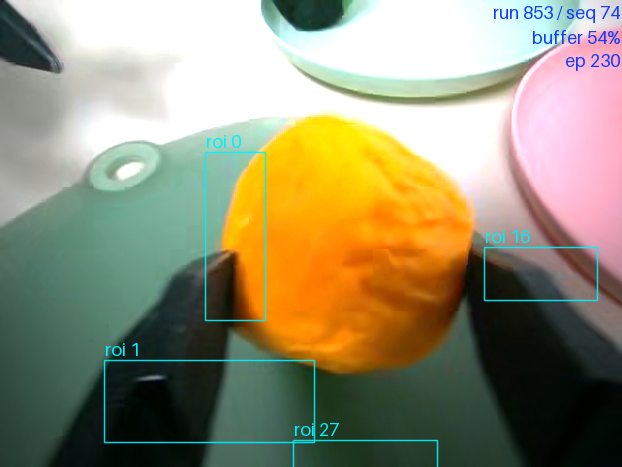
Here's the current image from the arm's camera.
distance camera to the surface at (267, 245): 8.7 centimetres.
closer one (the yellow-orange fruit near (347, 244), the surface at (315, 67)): The yellow-orange fruit near (347, 244).
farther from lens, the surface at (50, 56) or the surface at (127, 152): The surface at (127, 152).
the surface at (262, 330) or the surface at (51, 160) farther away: The surface at (51, 160).
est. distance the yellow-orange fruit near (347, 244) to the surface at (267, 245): 2.0 centimetres.
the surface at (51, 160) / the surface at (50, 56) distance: 5.9 centimetres.
